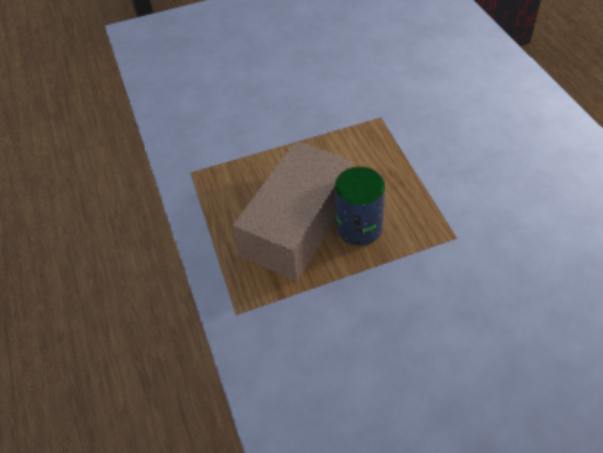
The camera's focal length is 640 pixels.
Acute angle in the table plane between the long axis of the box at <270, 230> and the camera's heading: 33°
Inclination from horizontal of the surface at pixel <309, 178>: 0°
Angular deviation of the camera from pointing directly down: 37°
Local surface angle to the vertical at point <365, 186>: 90°
